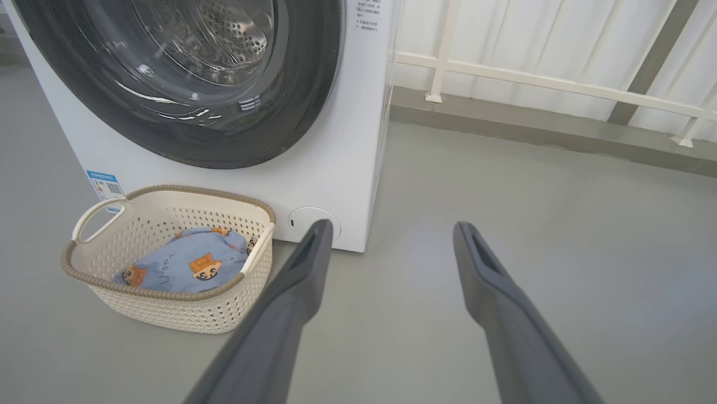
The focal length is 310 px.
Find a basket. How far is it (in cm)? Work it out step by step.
Position in the image: (166, 209)
Edge pixels: (154, 324), (180, 186)
Apparent size = sqrt((180 - 154)^2 + (324 - 186)^2) = 140 px
True size ≈ 24.1 cm
Distance = focal length * true size / apparent size = 310 * 24.1 / 140 = 53.4 cm
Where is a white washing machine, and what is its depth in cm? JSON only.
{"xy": [207, 71], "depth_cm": 50.8}
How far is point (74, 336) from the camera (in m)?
0.456
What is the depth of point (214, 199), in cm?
57.4
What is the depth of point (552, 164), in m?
1.111
